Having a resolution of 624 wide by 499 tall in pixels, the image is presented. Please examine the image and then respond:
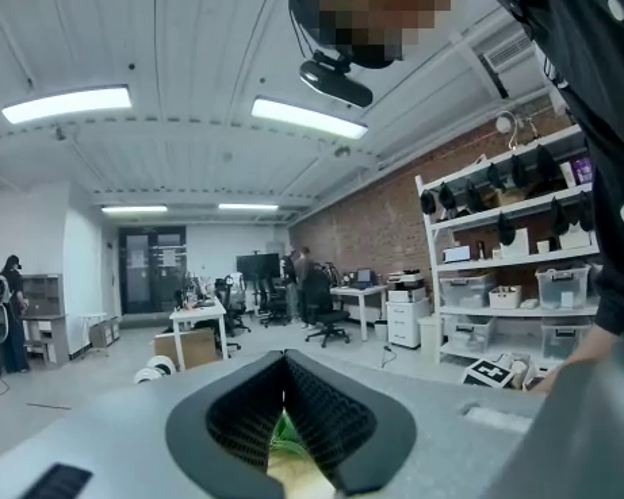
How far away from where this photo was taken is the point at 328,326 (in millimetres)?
3085

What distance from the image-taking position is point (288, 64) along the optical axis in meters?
1.43

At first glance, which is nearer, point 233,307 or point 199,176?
point 199,176

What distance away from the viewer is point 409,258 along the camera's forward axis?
299.9 cm

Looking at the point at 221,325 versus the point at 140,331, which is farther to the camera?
the point at 140,331

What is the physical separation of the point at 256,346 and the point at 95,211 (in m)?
4.17

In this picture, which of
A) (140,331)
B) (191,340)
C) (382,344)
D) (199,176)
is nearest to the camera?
(191,340)

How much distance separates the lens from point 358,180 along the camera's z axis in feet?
12.33

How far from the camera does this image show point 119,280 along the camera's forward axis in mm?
3845

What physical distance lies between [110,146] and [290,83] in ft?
7.88

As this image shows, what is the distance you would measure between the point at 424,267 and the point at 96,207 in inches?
239.09

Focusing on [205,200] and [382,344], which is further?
[205,200]

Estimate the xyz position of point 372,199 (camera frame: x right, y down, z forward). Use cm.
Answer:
(107.7, -87.2, 352.1)

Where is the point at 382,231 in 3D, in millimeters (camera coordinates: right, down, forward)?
(1186, -293, 3404)

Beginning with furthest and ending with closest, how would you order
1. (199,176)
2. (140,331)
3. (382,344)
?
(140,331), (199,176), (382,344)

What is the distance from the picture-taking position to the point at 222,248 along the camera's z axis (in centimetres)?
506.5

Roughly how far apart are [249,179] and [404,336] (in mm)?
3542

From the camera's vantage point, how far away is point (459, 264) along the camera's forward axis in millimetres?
1865

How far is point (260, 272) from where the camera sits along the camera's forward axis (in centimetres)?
527.8

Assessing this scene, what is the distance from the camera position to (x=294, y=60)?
1393 millimetres

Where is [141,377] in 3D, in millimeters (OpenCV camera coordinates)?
(-1329, 1058, 1140)

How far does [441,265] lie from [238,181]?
346.7cm

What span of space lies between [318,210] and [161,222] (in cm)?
393.5
